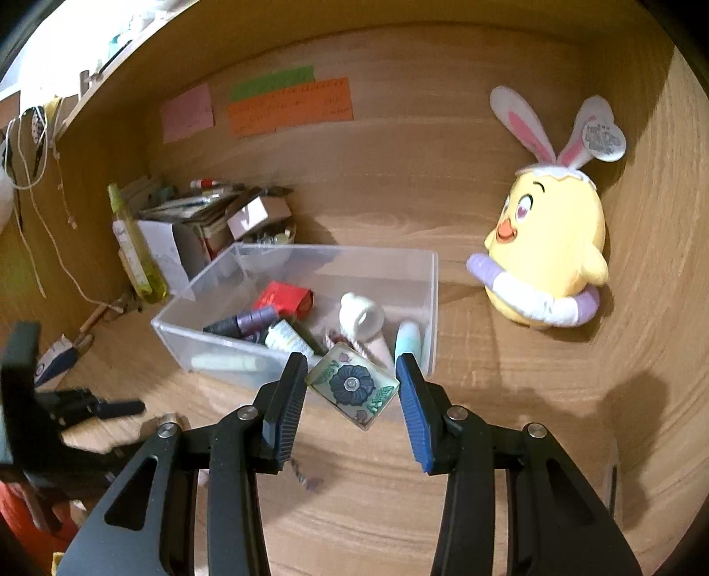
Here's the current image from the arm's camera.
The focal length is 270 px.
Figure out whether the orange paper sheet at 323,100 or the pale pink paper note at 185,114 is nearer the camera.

orange paper sheet

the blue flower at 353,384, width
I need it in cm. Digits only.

1.9

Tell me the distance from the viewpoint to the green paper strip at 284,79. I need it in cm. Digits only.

29.2

